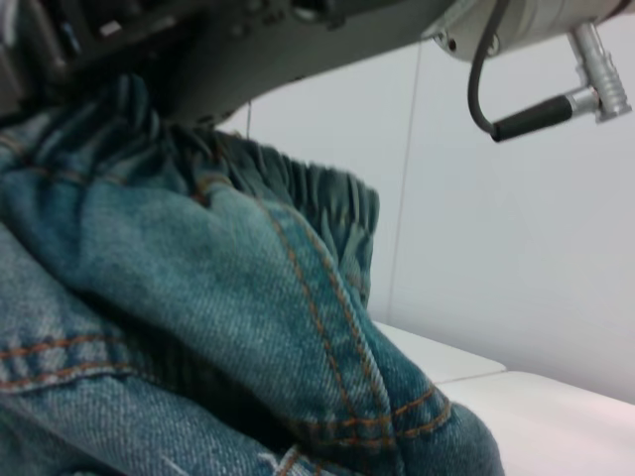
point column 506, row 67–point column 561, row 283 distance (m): 0.293
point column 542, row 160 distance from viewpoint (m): 0.770
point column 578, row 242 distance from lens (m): 0.734
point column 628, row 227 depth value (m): 0.692
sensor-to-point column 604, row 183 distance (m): 0.713
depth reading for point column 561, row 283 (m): 0.748
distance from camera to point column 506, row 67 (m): 0.810
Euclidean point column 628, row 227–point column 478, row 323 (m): 0.230
